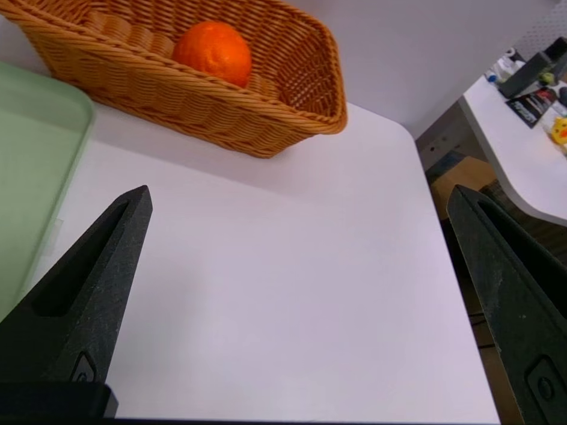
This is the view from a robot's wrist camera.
- Which one is less deep in the scene, the point at (351,365) or the point at (404,315)?
- The point at (351,365) is closer.
- Depth reading at the point at (501,192)? Answer in cm.
- Looks like 152.8 centimeters.
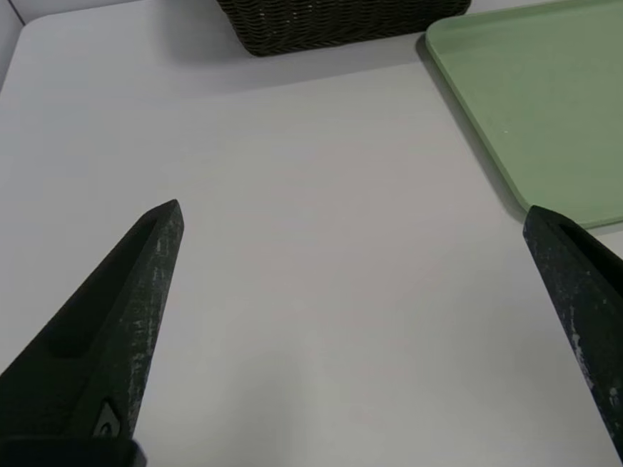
- Which one is less deep in the scene, the point at (394,145) or the point at (26,324)?
- The point at (26,324) is closer.
- Depth reading at the point at (201,278)? Answer in cm.
- Looks like 31.4 centimeters.
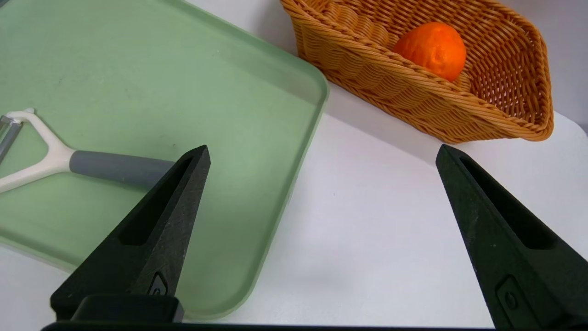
- Which one is less deep in the scene, the point at (422,293) or the point at (386,141)?
- The point at (422,293) is closer.
- Depth reading at the point at (31,298)? Answer in cm.
- Looks like 19.2 centimeters.
